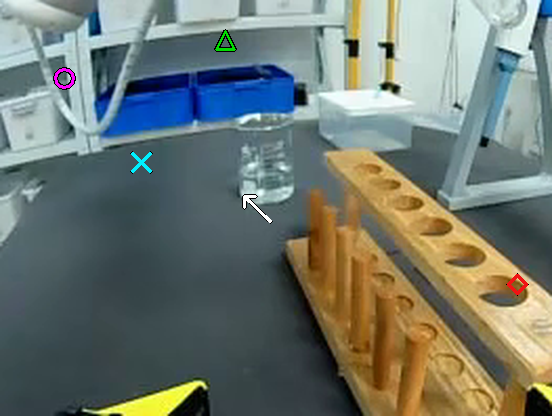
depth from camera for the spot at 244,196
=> In this image, the depth of the spot at 244,196 is roughly 47.4 cm.
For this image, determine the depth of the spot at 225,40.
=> From the viewpoint of this photo, the spot at 225,40 is 226.4 cm away.
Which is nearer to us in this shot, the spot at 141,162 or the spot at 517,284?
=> Looking at the spot at 141,162 and the spot at 517,284, what sits nearer the lens is the spot at 517,284.
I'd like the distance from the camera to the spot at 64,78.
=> The range from the camera to the spot at 64,78 is 204.2 cm.
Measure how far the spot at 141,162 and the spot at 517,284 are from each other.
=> Between the spot at 141,162 and the spot at 517,284, the distance is 57.0 cm.
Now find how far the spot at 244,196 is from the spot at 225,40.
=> The straight-line distance between the spot at 225,40 and the spot at 244,196 is 201.1 cm.
